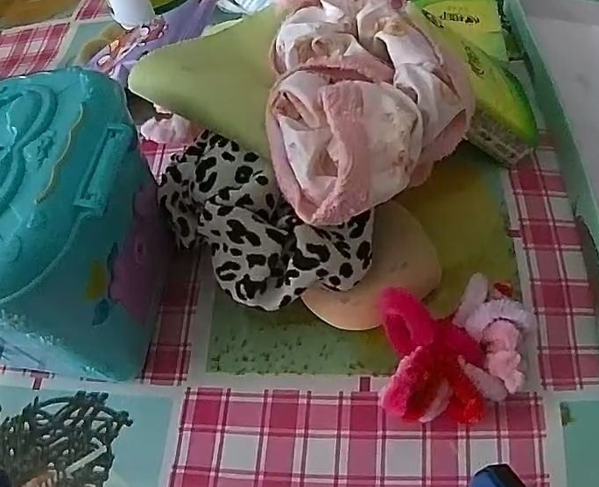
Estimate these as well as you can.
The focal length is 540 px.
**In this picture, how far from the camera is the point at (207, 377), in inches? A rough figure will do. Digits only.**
7

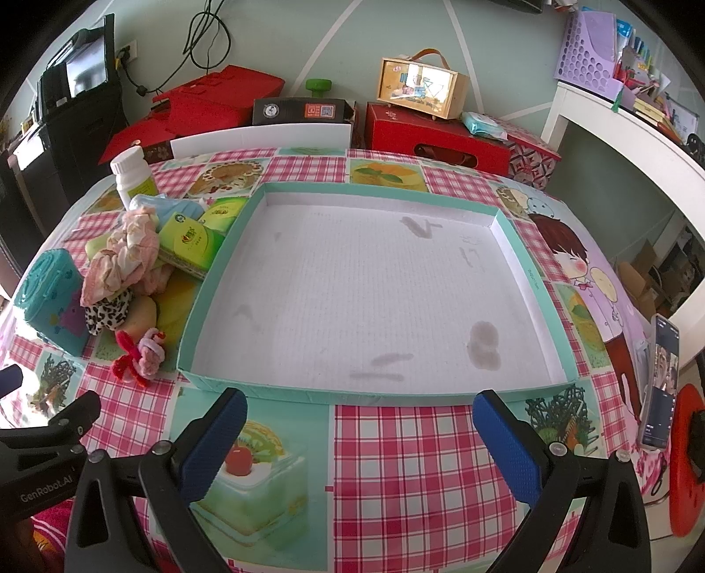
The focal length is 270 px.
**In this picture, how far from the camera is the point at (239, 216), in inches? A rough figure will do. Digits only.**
9

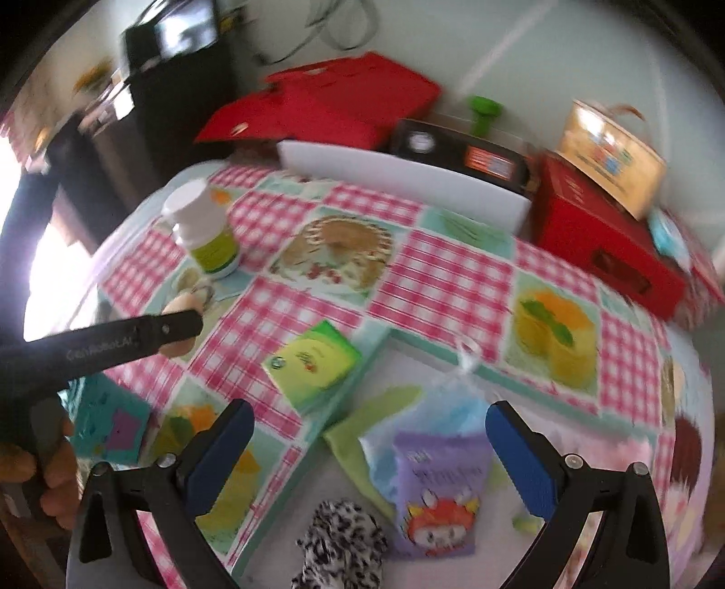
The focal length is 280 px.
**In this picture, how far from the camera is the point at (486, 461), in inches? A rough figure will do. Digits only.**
5

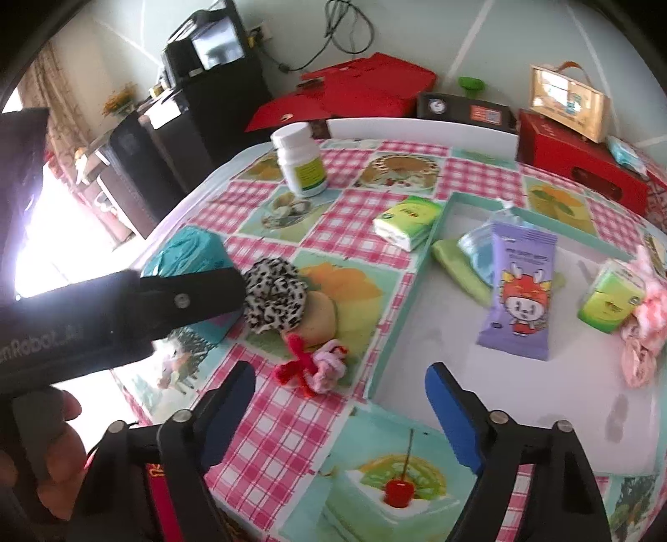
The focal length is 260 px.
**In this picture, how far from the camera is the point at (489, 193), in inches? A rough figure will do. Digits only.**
11

